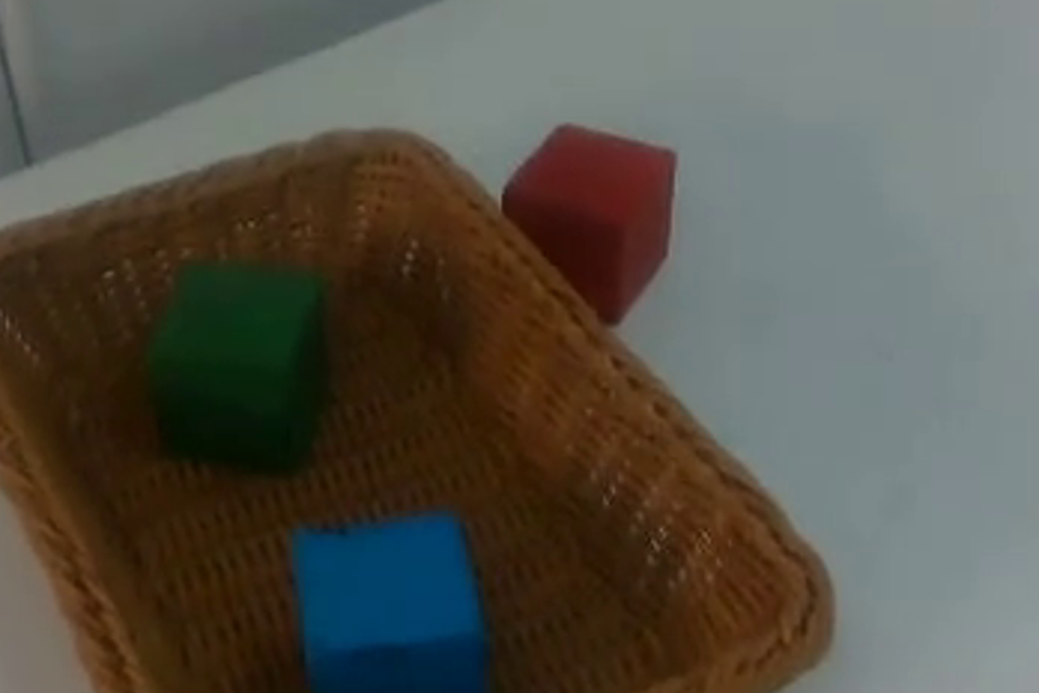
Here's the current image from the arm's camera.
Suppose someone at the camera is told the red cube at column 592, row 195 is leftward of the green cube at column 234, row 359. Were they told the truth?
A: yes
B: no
B

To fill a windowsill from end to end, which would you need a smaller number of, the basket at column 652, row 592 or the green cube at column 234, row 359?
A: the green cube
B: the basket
B

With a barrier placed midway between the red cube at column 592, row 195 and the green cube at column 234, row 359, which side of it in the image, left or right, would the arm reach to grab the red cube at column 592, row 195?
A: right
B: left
A

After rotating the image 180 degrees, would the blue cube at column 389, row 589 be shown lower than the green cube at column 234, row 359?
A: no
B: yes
A

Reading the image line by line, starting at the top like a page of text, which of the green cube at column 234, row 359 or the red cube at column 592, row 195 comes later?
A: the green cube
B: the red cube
A

